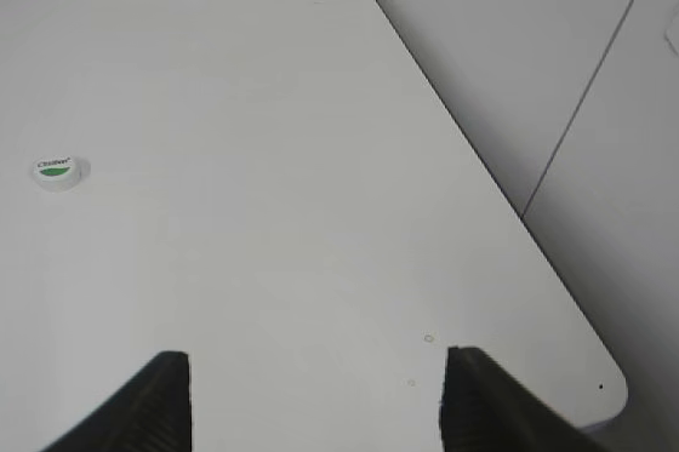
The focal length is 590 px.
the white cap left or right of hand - left
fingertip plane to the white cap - 34.6 cm
